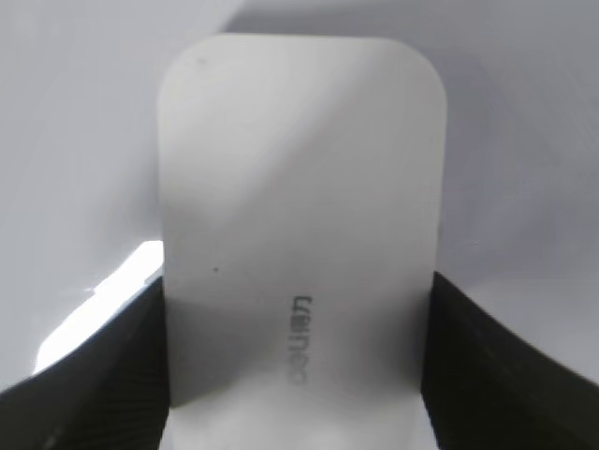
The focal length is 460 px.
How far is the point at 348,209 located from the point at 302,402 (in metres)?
0.05

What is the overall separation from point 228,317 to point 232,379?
0.049 ft

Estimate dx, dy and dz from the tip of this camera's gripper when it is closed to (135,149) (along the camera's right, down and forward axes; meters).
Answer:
(-0.050, -0.043, 0.020)

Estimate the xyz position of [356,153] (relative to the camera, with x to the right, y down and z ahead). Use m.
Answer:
(0.011, -0.011, 0.094)

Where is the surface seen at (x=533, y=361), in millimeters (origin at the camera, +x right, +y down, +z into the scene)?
(40, 26, 80)

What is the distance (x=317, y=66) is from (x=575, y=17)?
0.278ft

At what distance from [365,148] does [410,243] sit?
23 millimetres

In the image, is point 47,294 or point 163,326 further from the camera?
point 47,294

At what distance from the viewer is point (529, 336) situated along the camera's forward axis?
0.15 m

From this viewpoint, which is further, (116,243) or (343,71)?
(116,243)

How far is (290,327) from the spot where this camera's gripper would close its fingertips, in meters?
0.02

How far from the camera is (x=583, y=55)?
13.0 cm

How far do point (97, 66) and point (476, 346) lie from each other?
0.12 m

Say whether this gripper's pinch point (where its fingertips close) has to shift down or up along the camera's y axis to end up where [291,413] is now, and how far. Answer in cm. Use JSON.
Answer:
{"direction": "down", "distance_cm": 2.2}

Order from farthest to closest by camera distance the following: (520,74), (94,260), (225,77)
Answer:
(94,260) > (520,74) > (225,77)

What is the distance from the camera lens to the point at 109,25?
13.3 centimetres

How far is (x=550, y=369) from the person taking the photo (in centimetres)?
7.7

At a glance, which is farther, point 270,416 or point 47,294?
point 47,294

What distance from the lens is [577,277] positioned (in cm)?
14.8

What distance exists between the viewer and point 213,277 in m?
0.10

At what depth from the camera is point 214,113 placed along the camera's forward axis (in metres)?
0.09

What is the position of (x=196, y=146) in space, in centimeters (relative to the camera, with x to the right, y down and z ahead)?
(-2.1, -1.2, 9.3)

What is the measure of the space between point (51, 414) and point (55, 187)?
0.10 metres

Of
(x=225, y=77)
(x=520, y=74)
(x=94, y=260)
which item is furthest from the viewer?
(x=94, y=260)

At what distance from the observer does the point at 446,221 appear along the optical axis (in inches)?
5.66

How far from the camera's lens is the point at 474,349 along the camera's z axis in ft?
0.28

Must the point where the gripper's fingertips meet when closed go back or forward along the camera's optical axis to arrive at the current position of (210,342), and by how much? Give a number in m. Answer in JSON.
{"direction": "back", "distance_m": 0.020}
